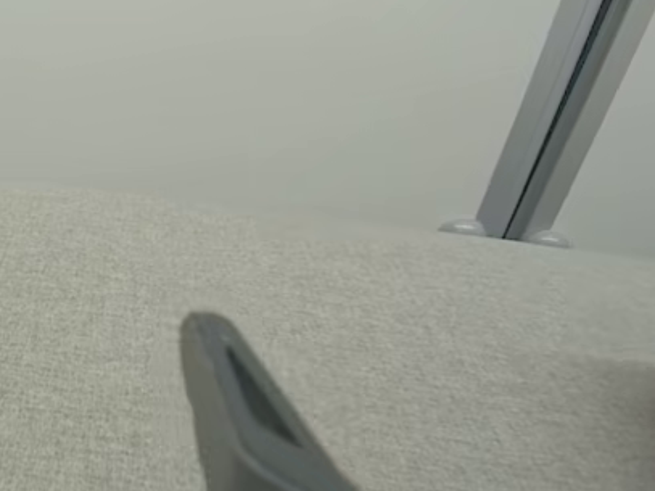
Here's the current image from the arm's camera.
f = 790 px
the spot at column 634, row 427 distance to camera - 31cm.
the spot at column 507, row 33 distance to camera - 69cm.
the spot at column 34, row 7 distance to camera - 62cm.
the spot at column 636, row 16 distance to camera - 70cm.
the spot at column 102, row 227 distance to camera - 37cm.
